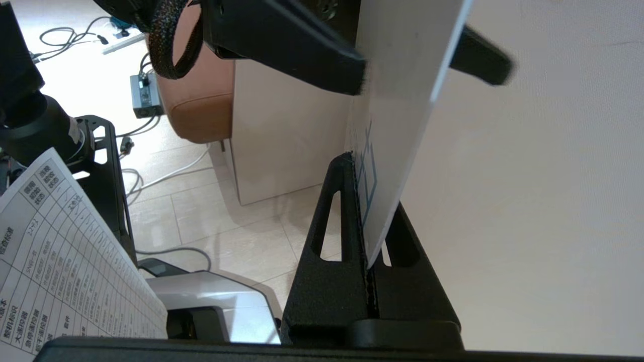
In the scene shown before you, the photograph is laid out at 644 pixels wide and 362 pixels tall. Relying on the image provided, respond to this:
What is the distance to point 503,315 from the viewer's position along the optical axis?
22.37 inches

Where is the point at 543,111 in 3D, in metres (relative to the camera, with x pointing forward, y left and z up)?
(0.368, -0.250, 0.082)

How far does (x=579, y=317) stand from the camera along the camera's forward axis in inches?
17.53

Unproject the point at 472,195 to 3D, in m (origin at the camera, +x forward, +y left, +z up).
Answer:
(0.509, -0.234, -0.020)

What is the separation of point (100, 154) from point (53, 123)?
0.336 ft

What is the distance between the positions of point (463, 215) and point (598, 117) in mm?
251

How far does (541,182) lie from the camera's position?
406mm

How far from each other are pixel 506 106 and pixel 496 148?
0.06m

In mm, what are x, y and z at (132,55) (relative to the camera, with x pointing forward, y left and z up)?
(1496, 890, 594)

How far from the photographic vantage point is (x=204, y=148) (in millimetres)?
1202

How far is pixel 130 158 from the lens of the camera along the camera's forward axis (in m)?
1.17

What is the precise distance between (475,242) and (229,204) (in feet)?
2.54

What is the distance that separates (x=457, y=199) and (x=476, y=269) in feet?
0.45

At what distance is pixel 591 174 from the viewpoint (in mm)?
355

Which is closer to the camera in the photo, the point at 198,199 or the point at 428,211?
the point at 428,211

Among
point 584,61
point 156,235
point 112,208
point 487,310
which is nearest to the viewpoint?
point 584,61

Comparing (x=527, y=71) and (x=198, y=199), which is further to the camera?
(x=198, y=199)

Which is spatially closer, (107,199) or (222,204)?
(107,199)

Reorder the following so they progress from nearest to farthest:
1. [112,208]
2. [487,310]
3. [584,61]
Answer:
[584,61] → [112,208] → [487,310]

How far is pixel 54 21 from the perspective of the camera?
5.302ft

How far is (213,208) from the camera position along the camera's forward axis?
41.84 inches

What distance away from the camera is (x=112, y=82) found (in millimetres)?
1397

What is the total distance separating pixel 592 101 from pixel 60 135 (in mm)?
603
